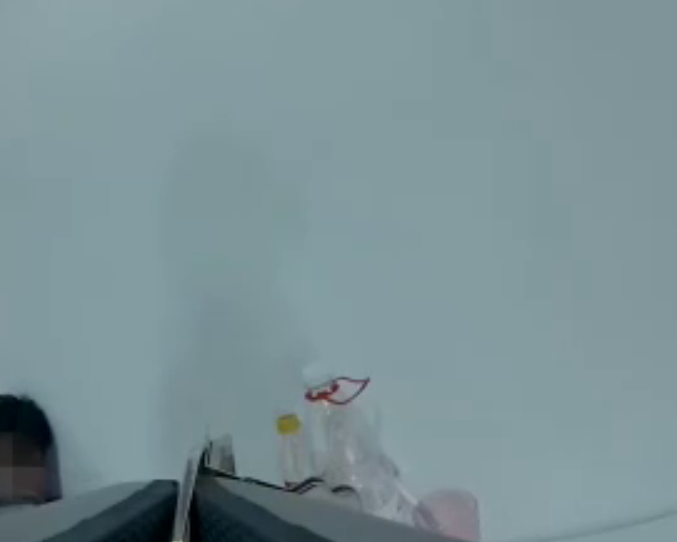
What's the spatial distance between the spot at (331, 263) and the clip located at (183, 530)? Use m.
0.313 m
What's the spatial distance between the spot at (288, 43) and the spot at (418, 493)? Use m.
0.486 m
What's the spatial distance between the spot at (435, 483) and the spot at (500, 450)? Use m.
0.076 m
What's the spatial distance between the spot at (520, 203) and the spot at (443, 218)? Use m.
0.068 m
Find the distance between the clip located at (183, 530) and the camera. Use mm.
83 mm
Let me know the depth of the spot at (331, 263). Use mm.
384 mm
